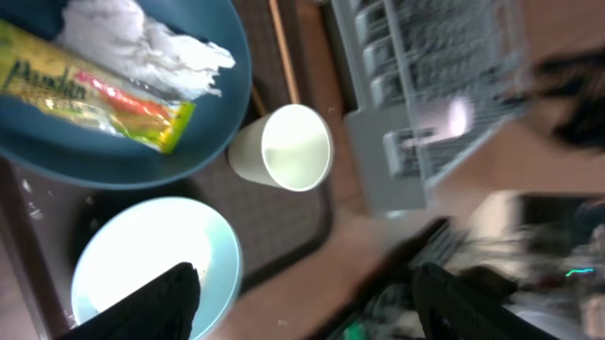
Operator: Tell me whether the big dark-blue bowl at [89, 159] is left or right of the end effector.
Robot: left
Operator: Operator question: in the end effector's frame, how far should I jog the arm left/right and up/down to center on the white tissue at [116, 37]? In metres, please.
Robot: 0.142 metres left, then 0.062 metres up
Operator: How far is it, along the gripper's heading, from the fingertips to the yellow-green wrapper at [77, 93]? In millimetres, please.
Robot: 145 millimetres
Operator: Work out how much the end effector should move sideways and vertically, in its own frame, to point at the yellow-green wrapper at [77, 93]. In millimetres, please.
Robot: 160 millimetres left, then 27 millimetres up
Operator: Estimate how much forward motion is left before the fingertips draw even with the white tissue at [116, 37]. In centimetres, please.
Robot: 18.0 centimetres
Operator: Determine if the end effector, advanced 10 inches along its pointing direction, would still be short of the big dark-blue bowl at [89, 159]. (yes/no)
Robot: no
